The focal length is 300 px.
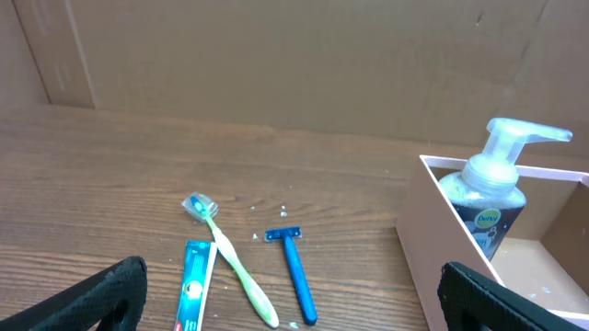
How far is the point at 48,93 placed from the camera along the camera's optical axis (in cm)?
60.8

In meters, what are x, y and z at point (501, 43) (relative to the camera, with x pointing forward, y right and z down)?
(0.519, 0.360, -0.216)

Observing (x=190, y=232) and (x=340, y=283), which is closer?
(x=340, y=283)

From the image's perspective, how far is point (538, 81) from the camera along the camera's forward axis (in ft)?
1.80

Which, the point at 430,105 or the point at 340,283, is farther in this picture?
the point at 430,105

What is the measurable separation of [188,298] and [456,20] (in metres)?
0.57

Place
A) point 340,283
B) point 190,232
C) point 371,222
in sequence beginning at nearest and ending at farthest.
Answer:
point 340,283 < point 190,232 < point 371,222

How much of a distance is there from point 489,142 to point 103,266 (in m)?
0.38

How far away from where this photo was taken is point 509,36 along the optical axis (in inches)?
20.17

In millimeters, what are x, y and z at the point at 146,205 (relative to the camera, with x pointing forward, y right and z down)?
(370, -186, 48)

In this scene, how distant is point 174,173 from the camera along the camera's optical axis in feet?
1.44

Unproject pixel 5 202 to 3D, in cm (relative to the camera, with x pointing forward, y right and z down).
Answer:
(35.3, -34.6, 4.3)

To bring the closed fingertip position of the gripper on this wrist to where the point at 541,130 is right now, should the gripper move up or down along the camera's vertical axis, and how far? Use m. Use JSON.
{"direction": "up", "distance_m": 0.065}

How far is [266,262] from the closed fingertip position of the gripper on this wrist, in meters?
0.23

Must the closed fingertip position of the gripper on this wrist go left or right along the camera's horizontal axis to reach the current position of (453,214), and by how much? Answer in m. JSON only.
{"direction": "right", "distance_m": 0.129}

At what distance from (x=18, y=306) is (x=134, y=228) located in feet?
0.36

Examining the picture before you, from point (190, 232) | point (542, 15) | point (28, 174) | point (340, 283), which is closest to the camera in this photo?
point (340, 283)

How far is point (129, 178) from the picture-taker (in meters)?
0.42

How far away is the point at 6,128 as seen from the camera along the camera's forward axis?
51.9cm

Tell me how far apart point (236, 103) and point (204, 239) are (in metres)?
0.34

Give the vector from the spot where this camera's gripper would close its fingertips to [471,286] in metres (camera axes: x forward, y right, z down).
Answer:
(-0.017, 0.047, -0.002)

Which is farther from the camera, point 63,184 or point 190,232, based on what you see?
point 63,184

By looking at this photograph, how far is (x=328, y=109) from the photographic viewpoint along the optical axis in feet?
1.96

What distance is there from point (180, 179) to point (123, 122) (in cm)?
25.0

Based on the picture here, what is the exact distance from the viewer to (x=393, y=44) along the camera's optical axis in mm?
527

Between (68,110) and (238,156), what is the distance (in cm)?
39.8

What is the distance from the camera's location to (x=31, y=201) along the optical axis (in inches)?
14.10
